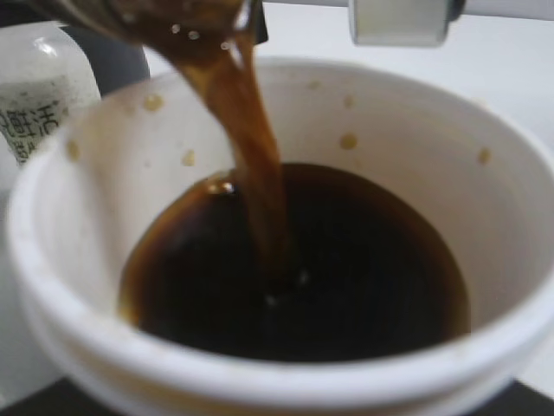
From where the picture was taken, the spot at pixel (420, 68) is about 431 mm away.
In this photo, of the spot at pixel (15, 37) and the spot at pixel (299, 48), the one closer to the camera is the spot at pixel (15, 37).
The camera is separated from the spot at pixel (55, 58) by 220 mm.
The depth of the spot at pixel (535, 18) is 537 mm.
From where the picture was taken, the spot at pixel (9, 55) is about 212 mm away.
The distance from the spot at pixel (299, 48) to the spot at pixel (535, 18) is 310 mm.
